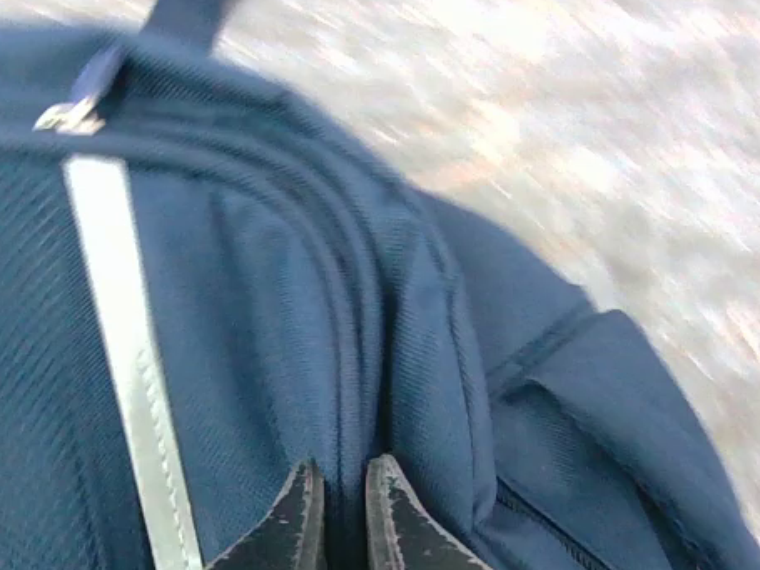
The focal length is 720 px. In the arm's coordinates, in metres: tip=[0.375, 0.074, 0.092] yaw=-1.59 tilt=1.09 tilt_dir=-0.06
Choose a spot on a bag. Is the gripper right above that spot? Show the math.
Bag: pixel (27, 315)
Going straight down, the gripper lands at: (331, 494)
Error right in the picture ≈ -0.072 m
Error up in the picture ≈ 0.036 m
Picture right, in the arm's axes = (cos(yaw), sin(yaw)) = (cos(-1.59), sin(-1.59)) = (-0.019, -1.000)
Picture up, in the arm's axes = (-sin(yaw), cos(yaw)) = (1.000, -0.019)
Move = error right * picture right + error up * picture up = -0.072 * (-0.019, -1.000) + 0.036 * (1.000, -0.019) = (0.037, 0.071) m
Target = tip + move = (0.375, 0.074) + (0.037, 0.071) = (0.412, 0.145) m
Distance to move = sqrt(0.037^2 + 0.071^2) = 0.080 m
Lined up (within 0.02 m)? 0.080 >= 0.02, so no
